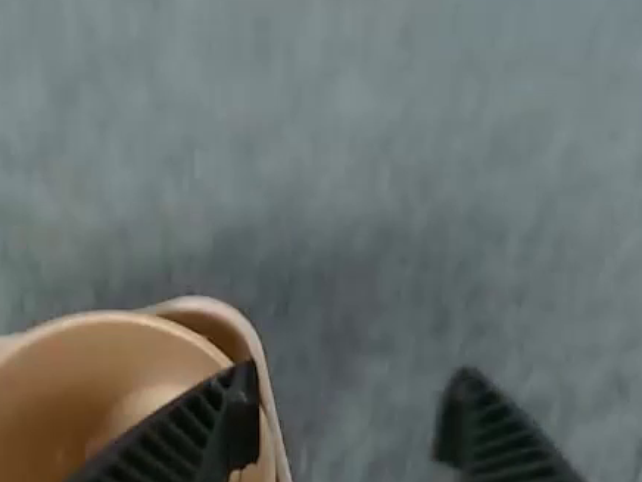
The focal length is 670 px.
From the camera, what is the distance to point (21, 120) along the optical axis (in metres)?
0.346

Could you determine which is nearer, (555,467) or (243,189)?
(555,467)

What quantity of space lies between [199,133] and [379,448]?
0.184 meters

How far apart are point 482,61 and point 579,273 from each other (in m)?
0.132

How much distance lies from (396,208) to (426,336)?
0.226ft

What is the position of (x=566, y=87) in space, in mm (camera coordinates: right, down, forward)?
(139, -87, 393)

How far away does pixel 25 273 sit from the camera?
31.7cm

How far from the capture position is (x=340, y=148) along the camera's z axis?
14.21 inches

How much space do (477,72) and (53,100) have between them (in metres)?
0.234

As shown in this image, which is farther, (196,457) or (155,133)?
(155,133)

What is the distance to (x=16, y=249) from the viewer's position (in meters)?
0.320

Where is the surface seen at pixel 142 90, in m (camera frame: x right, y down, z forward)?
(-0.096, -0.081, 0.359)

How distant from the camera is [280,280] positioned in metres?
0.331

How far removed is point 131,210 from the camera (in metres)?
0.334

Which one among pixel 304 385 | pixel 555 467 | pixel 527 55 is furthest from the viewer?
pixel 527 55

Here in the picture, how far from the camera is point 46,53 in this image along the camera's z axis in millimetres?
362

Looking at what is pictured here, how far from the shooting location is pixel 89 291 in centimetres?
31.7

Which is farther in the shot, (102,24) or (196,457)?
(102,24)

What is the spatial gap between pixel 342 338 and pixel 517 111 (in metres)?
0.166

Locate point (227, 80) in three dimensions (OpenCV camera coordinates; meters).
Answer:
(-0.051, -0.088, 0.367)

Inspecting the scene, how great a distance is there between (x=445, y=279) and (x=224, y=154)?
0.132m

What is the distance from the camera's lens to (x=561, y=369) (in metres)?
0.335

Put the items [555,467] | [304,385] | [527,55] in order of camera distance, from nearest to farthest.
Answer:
1. [555,467]
2. [304,385]
3. [527,55]
